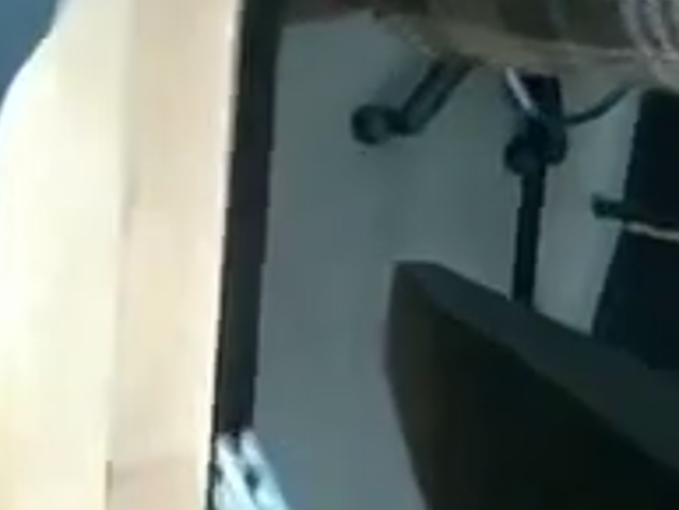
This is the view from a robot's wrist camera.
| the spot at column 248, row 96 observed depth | 43.8 cm |
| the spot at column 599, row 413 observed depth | 8.5 cm |
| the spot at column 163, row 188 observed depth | 41.7 cm |
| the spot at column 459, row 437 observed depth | 10.2 cm |
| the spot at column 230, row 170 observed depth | 43.8 cm |
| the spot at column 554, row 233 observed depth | 206.2 cm |
